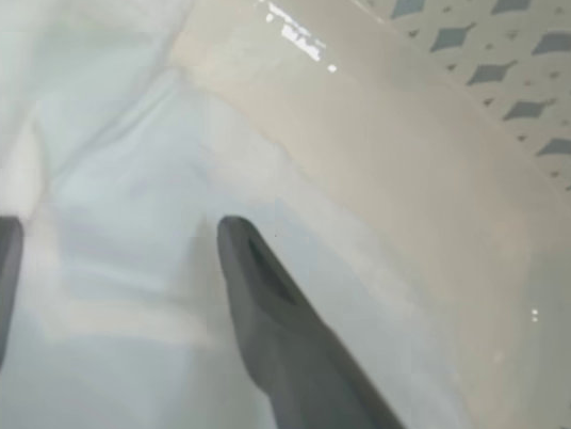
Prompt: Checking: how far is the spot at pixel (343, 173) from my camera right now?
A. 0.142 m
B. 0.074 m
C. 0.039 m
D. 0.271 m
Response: A.

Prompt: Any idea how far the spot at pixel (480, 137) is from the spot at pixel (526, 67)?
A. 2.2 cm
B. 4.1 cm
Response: A.

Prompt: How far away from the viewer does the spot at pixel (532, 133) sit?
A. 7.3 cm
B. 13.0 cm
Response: B.

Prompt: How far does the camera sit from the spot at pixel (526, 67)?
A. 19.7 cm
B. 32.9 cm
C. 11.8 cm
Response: C.

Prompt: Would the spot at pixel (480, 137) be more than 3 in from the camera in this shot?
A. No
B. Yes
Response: B.

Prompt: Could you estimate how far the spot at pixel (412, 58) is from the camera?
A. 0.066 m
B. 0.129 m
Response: B.

